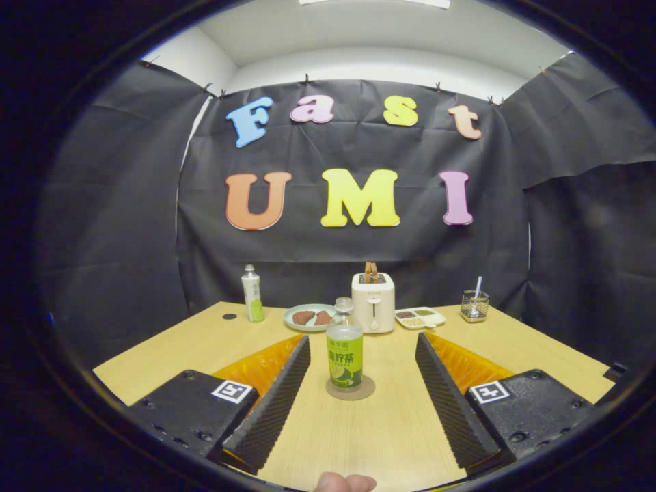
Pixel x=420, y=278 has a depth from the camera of 88.0 cm.
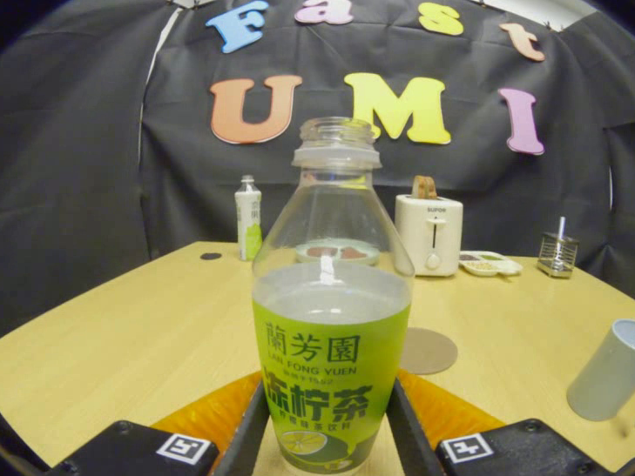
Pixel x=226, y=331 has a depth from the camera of 31.1 cm.
